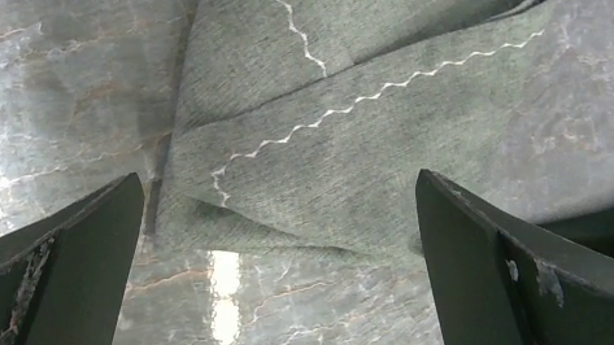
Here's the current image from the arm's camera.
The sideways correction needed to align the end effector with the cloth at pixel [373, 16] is 0.059 metres right.
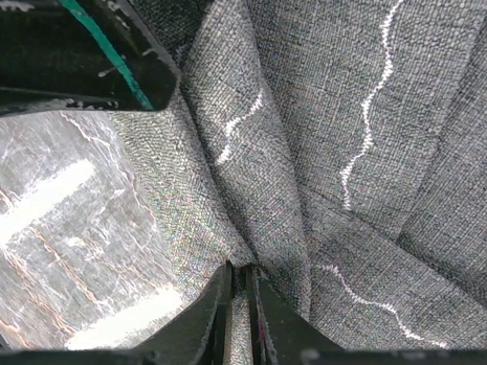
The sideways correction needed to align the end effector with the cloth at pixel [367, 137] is 0.041 metres right.
